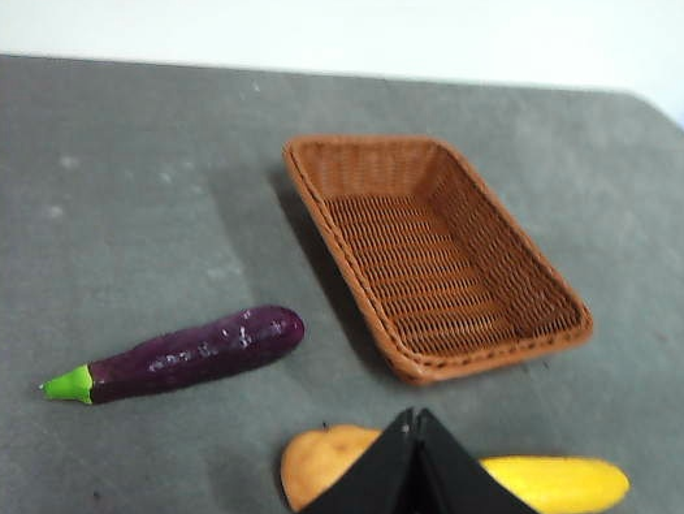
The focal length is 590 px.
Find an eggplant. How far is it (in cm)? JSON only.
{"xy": [186, 354], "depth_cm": 39.6}
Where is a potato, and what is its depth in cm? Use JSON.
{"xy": [325, 462], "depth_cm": 35.0}
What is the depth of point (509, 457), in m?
0.42
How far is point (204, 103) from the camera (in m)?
0.68
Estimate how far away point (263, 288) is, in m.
0.51
